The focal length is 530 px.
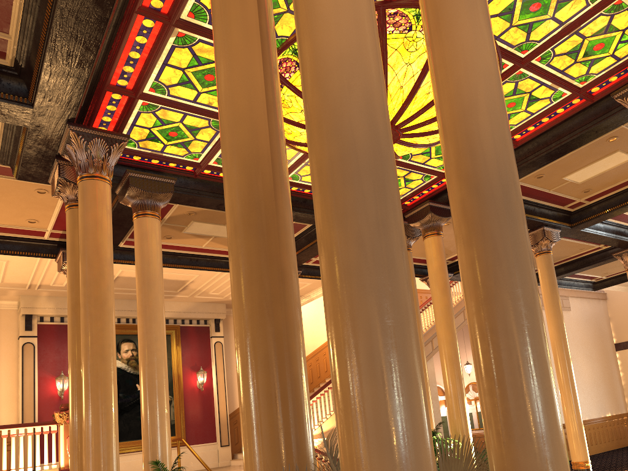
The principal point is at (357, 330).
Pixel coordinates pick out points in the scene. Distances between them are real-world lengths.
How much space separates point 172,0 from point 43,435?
11466mm

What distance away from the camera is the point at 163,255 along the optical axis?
1100 centimetres

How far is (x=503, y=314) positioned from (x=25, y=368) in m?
13.7

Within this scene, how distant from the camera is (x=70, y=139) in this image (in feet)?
19.8

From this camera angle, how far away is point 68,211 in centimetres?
677

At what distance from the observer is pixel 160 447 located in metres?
6.74

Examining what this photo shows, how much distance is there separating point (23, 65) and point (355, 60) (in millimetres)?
4970

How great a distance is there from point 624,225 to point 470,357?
952cm

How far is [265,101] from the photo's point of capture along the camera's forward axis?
282cm

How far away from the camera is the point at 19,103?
18.3 feet

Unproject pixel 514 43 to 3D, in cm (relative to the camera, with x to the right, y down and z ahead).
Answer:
(175, -324, 602)

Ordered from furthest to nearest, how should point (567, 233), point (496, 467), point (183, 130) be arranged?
point (567, 233) > point (183, 130) > point (496, 467)

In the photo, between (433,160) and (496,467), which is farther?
(433,160)

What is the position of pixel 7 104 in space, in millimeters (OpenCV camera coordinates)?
(-3657, -2347, 5538)

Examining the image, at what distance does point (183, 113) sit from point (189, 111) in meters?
0.15

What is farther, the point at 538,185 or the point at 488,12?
the point at 538,185

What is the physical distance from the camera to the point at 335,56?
208cm

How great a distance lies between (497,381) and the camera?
2392 mm

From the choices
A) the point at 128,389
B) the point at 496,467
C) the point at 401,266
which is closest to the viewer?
the point at 401,266

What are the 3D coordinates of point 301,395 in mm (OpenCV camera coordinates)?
(-260, 314, 2583)

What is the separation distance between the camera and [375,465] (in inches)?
71.3

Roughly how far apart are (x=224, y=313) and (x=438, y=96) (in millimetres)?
14079
